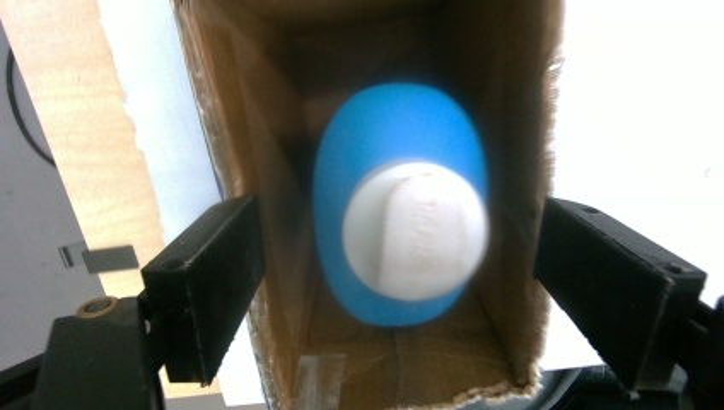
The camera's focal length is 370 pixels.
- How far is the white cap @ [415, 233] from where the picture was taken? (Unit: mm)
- About 81 millimetres
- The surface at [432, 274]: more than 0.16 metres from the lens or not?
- No
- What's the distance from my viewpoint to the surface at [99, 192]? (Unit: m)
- About 0.30 metres
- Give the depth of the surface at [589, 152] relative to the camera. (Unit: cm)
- About 27 centimetres
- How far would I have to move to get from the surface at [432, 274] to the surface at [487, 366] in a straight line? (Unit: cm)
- About 8 centimetres
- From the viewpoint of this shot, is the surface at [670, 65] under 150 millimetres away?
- No
